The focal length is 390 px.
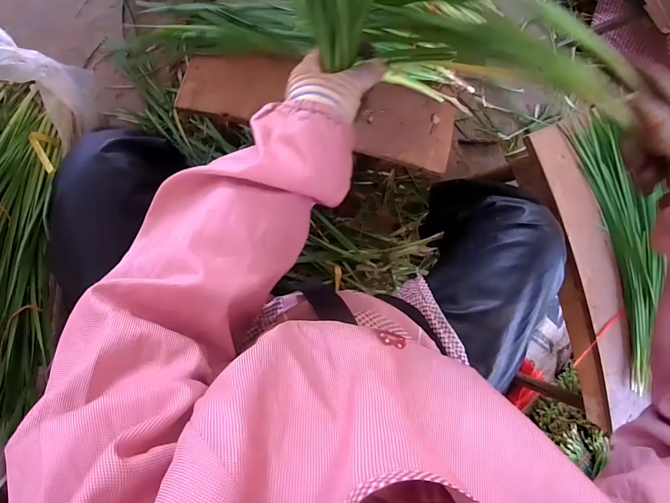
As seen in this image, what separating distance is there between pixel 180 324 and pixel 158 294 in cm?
2.6

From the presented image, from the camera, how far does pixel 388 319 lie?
14.78 inches

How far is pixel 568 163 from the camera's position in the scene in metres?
0.48

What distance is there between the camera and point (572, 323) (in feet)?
1.85

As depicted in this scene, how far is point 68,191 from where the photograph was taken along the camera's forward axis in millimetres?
286

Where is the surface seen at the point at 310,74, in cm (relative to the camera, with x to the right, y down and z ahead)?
(-2.3, -15.6, 32.1)

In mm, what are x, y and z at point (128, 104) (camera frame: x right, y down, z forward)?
(-455, -332, 738)

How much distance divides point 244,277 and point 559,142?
1.571ft

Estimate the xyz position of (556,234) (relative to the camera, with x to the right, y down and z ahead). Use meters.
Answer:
(0.284, -0.027, 0.447)

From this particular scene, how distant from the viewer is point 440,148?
19.11 inches

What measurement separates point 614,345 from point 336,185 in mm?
534

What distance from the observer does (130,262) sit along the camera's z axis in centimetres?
26.1

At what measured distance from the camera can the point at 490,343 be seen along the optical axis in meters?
0.43

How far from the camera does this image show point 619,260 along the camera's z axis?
496 mm

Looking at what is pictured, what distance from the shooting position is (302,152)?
283 millimetres
